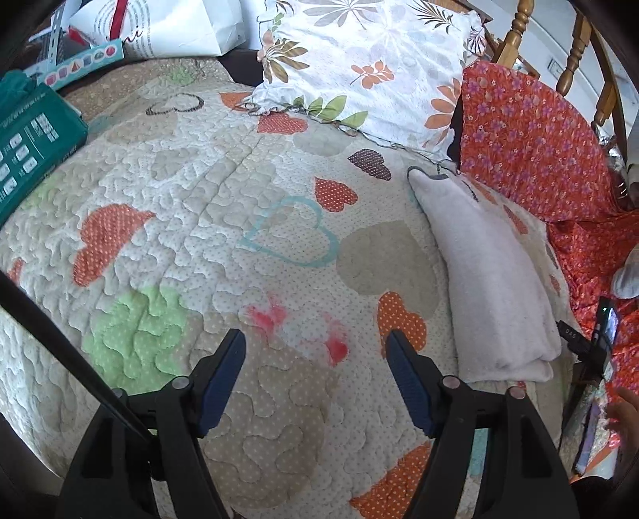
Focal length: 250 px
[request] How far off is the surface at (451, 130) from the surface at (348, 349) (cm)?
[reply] 53.5 cm
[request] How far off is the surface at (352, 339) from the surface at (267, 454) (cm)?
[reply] 10.3 cm
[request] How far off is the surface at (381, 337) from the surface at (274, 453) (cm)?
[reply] 12.0 cm
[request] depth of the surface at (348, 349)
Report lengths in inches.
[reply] 6.8 in
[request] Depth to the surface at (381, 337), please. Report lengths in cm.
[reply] 18.8 cm
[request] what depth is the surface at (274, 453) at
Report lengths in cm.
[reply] 11.6 cm
